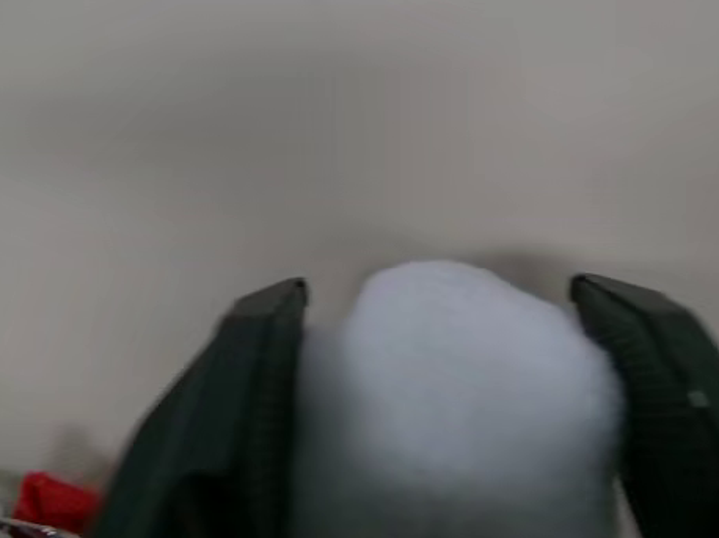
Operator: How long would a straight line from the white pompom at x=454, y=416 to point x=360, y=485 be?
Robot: 1.4 centimetres
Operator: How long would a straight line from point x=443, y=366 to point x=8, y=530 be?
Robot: 9.0 centimetres
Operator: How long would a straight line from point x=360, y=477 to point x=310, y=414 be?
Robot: 1.1 centimetres
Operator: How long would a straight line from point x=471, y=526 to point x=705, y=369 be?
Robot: 3.2 centimetres
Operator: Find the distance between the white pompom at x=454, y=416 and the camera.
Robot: 7.5 centimetres
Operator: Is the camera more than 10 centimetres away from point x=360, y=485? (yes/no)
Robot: No
